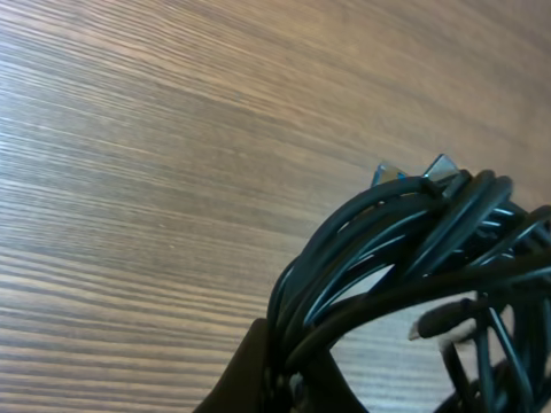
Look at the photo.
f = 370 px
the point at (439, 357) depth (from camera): 31 cm.
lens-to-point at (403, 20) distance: 30 cm.
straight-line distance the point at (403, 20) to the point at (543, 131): 19 cm.
